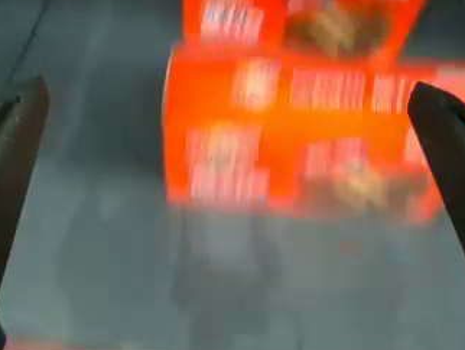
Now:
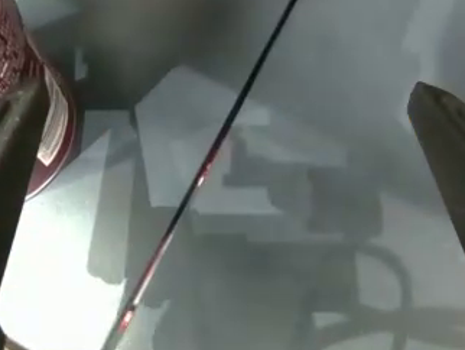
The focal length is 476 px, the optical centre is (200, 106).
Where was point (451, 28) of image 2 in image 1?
[93, 81]
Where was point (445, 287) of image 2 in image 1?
[90, 214]
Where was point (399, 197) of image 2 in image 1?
[63, 177]
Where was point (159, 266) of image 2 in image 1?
out of view
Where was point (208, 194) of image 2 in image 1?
out of view
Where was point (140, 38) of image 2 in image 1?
out of view
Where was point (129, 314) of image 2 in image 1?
out of view
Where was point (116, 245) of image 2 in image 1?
out of view
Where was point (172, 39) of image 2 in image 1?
out of view
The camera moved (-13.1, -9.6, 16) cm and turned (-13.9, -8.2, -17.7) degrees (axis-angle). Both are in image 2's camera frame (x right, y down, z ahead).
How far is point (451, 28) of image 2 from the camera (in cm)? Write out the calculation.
Same point in image 1: (93, 81)
Lens distortion: small
Without the rotation = (93, 81) rotated by (13.9, 8.2, 17.7) degrees = (190, -58)
Shift in x = 190 - 451 = -261 px
Pixels from centre = 190 - 200 = -10 px
Depth = (focal length * move right - pixels from centre * move ahead) / shift = (476 * (-13.1) - (-10) * 16) / (-261) = (-6235.6 - (-160)) / (-261) = -6075.6 / (-261) = 23.3 cm
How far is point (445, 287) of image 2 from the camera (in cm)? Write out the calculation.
Same point in image 1: (90, 214)
Lens distortion: small
Without the rotation = (90, 214) rotated by (13.9, 8.2, 17.7) degrees = (152, 71)
Shift in x = 152 - 445 = -293 px
Pixels from centre = 152 - 200 = -48 px
Depth = (focal length * move right - pixels from centre * move ahead) / shift = (476 * (-13.1) - (-48) * 16) / (-293) = (-6235.6 - (-768)) / (-293) = -5467.6 / (-293) = 18.7 cm
